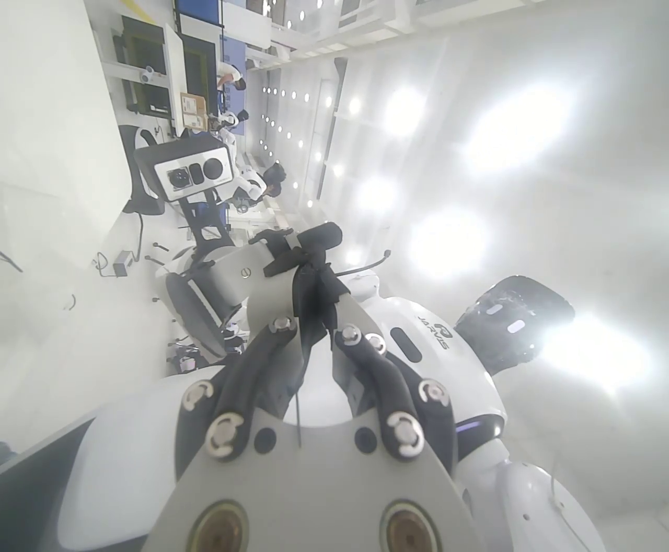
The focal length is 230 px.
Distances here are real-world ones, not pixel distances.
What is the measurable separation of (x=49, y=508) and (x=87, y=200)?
397mm

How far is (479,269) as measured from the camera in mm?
3371

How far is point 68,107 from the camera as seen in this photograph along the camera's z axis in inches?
13.36

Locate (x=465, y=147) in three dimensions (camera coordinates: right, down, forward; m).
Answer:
(2.138, -1.884, 3.461)

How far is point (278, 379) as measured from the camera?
0.085 metres

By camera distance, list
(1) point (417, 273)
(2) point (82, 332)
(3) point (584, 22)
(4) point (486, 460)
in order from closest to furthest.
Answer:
1. (4) point (486, 460)
2. (2) point (82, 332)
3. (3) point (584, 22)
4. (1) point (417, 273)

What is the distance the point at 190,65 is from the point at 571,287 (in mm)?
4620

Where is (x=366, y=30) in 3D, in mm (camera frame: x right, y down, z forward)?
(821, -4461, 4273)

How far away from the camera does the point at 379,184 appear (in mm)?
4778

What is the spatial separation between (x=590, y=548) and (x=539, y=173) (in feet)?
12.178

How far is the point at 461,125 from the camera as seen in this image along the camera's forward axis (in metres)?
3.510

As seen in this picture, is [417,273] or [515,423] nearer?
[515,423]

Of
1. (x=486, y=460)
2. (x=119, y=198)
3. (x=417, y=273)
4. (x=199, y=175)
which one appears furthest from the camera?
(x=417, y=273)

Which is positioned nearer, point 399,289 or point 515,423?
point 515,423

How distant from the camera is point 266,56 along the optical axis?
568.1cm

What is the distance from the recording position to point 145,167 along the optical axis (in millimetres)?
177

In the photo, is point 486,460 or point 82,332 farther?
point 82,332

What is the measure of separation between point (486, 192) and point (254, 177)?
3118mm

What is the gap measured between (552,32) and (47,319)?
185.61 inches

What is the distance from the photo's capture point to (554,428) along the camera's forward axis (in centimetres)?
264.1

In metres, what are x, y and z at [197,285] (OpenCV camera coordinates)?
(-0.097, 0.009, 0.182)

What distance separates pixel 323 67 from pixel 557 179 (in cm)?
557.0

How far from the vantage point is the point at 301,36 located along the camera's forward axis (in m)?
5.229
